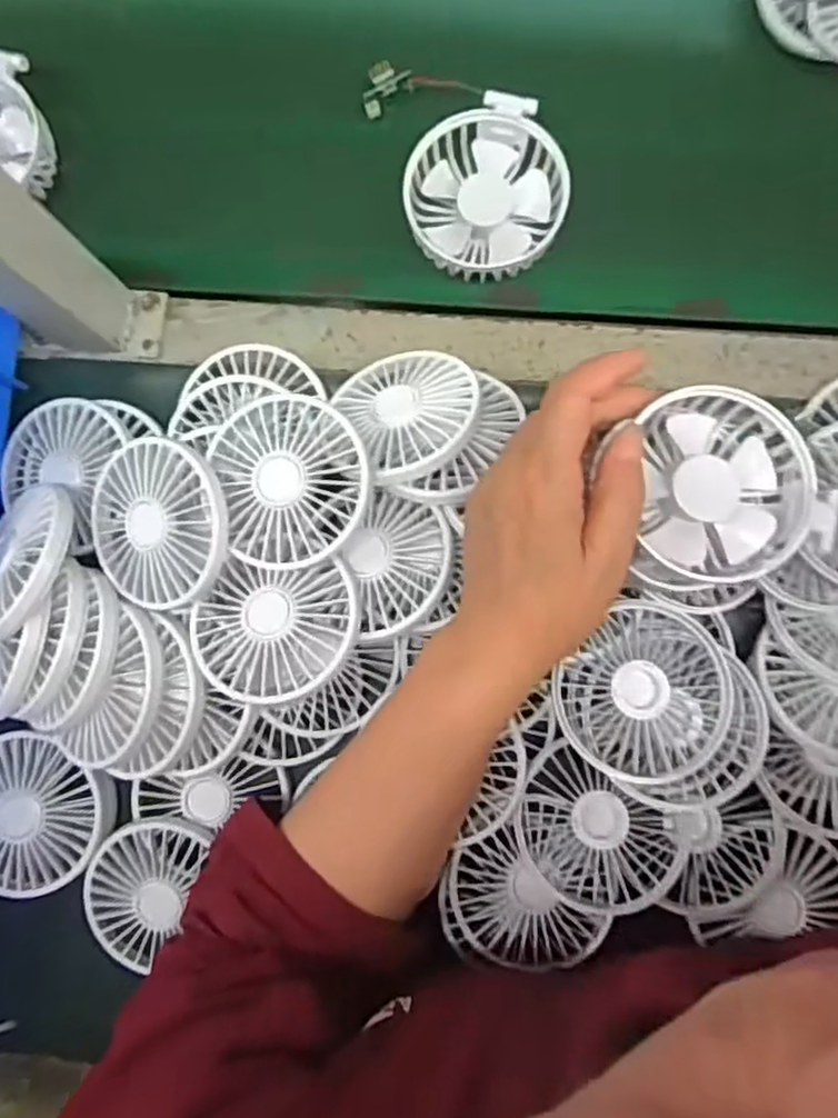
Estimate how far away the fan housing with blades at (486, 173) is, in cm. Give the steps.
Endpoints: (489, 89), (489, 281)
Physical size ≈ 11.0 cm
Size in the image = 281 - 89 = 192 px
Focal length ≈ 760 px
Distance = focal length * physical size / size in the image = 760 * 11.0 / 192 = 43.5 cm
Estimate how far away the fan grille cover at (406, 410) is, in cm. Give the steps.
Endpoints: (361, 440), (477, 377)
Physical size ≈ 7.0 cm
Size in the image = sqrt((477 - 361)^2 + (440 - 377)^2) = 132 px
Distance = focal length * physical size / size in the image = 760 * 7.0 / 132 = 40.3 cm
